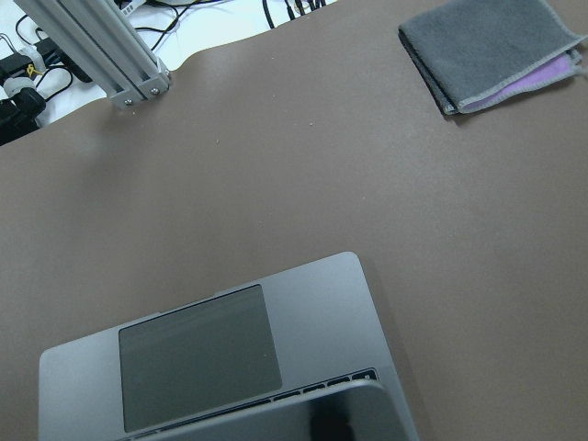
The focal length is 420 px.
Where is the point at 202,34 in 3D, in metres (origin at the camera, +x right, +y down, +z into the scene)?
(-0.144, -0.288, 0.661)

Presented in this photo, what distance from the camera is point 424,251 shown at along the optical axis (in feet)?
1.118

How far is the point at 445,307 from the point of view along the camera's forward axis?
32.1 centimetres

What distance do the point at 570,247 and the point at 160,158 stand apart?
0.381m

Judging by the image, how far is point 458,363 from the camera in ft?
0.997

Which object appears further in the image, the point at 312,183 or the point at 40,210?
the point at 40,210

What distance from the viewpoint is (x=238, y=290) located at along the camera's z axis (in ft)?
1.181

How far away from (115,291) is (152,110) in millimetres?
204

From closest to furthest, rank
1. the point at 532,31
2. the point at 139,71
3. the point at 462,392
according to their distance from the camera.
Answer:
the point at 462,392
the point at 532,31
the point at 139,71

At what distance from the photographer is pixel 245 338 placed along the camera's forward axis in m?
0.342

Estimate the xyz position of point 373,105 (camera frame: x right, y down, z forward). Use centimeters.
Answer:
(7.5, -10.9, 40.5)

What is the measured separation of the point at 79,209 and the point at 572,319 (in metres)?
0.458

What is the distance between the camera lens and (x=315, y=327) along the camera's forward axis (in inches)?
13.04

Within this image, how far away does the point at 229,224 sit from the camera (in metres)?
0.397

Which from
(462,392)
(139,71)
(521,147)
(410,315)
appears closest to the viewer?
(462,392)

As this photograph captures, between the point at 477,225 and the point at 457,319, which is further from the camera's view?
the point at 477,225

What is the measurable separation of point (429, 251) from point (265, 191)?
158 millimetres

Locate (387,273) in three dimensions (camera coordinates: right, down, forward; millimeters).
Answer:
(74, 44, 342)

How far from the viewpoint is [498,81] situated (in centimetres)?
36.9

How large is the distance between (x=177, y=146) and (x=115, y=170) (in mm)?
75

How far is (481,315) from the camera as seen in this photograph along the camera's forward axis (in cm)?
31.2

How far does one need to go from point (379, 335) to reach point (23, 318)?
0.346m

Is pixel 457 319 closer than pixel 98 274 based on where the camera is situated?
Yes
